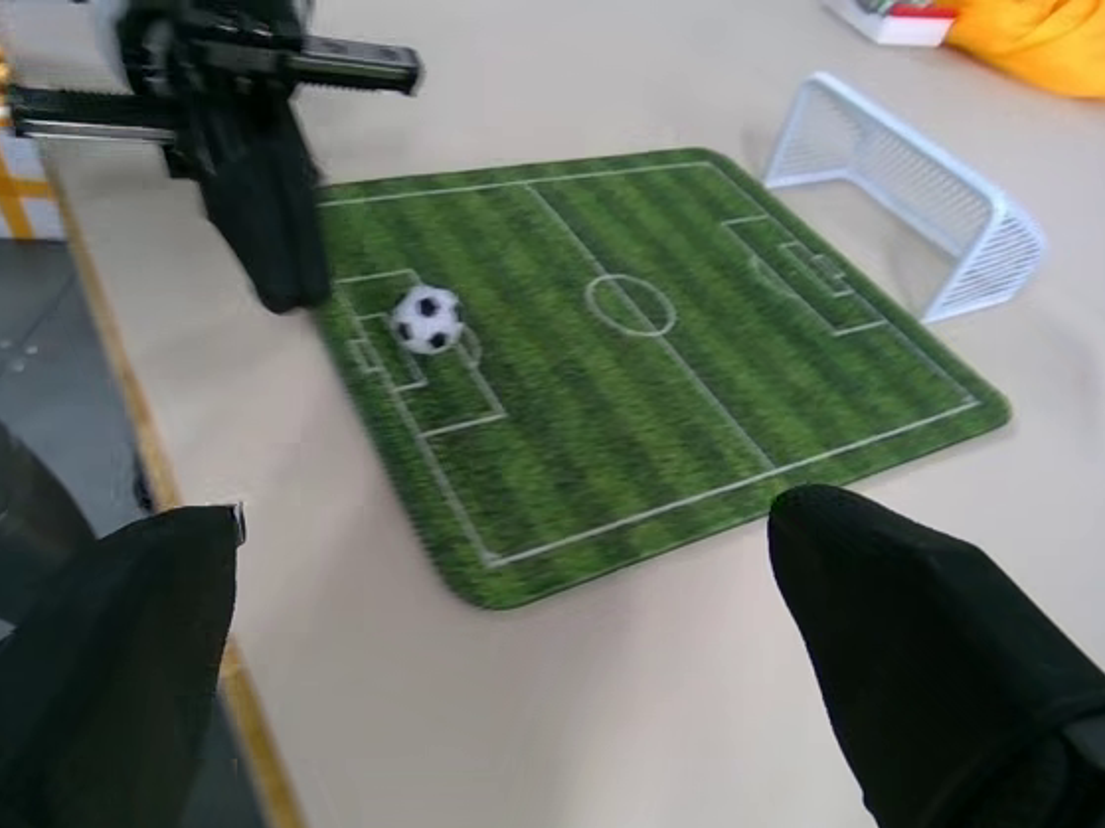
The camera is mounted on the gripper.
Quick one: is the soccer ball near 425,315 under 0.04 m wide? yes
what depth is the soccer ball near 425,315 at 265 mm
